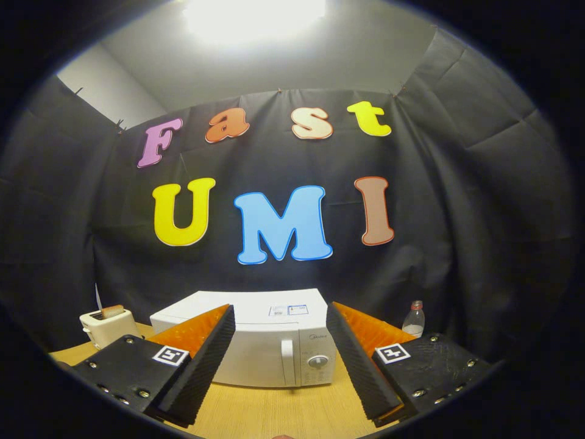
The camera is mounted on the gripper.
### How far back from the lens is the point at (216, 141)?
Its depth is about 80.7 centimeters.

### What distance is the point at (387, 192) from the camera at?
I'd say 72.9 centimeters.

### Need depth of the point at (160, 130) from the camera.
Roughly 82.3 centimeters from the viewpoint.

